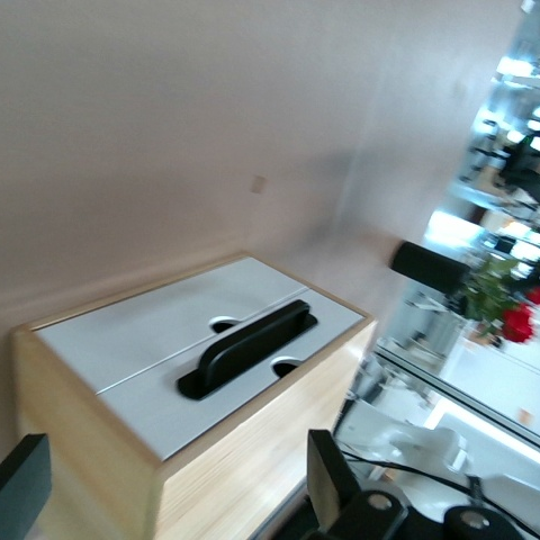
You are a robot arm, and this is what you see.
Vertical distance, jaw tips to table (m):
0.254
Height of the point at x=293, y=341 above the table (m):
0.172
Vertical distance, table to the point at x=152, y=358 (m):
0.107
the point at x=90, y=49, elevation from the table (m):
0.000
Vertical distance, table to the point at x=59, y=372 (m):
0.076
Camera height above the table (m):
0.324
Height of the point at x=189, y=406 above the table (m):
0.170
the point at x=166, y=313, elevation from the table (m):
0.059
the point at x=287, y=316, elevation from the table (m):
0.162
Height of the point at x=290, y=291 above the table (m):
0.110
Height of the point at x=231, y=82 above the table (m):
0.000
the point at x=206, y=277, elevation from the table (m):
0.025
